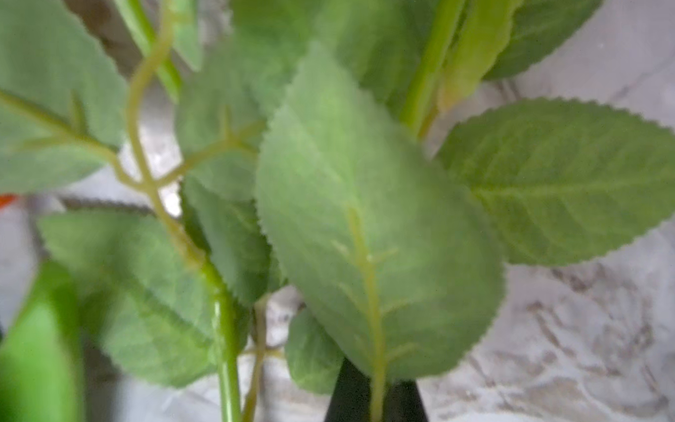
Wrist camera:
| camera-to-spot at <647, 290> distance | 10.4 centimetres |
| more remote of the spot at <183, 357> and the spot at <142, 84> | The spot at <183, 357> |
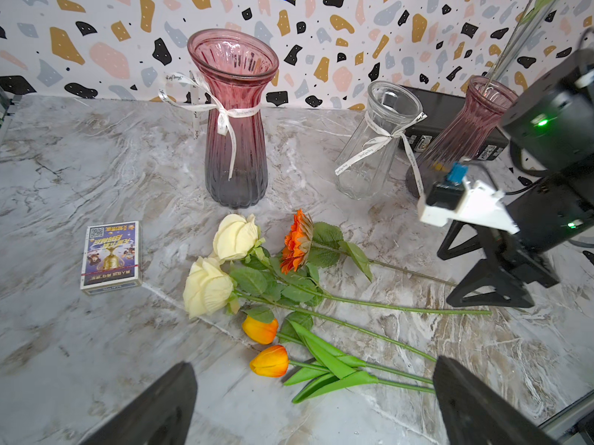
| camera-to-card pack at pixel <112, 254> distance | 34.5 centimetres |
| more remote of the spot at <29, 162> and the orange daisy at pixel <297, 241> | The spot at <29, 162> |
